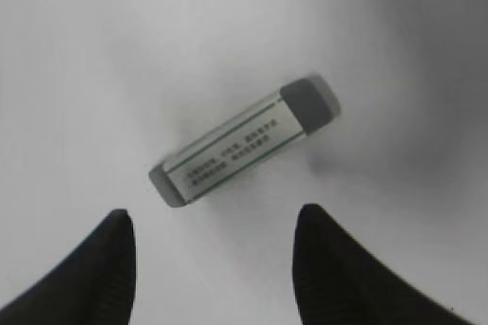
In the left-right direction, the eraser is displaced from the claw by 1.0 cm right.
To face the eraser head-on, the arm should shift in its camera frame up.
